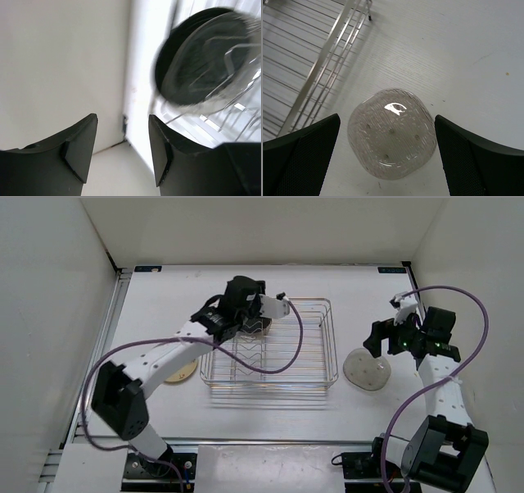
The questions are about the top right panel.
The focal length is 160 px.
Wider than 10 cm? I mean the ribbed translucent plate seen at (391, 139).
yep

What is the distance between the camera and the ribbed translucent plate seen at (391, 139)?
The depth is 29 cm.

